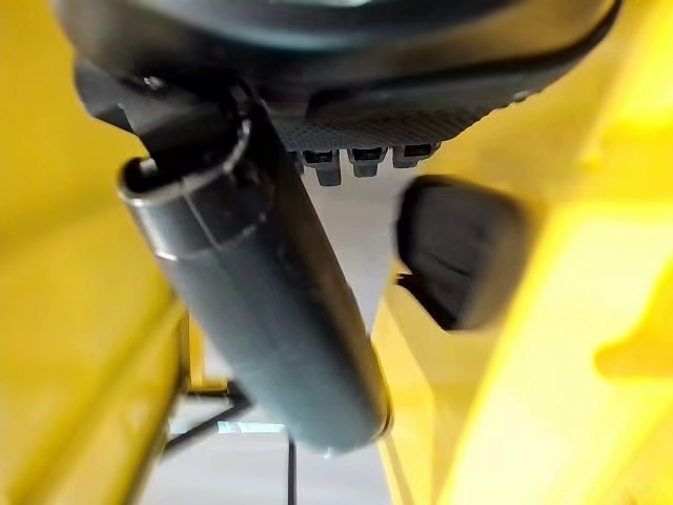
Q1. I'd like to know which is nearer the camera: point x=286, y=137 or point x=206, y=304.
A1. Point x=206, y=304 is in front.

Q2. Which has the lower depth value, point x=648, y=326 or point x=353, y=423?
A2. The closer one is point x=353, y=423.

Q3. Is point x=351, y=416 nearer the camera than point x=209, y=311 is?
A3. nope

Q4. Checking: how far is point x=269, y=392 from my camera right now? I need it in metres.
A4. Approximately 0.075 m.

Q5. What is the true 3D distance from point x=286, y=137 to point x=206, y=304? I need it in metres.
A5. Somewhere around 0.046 m.

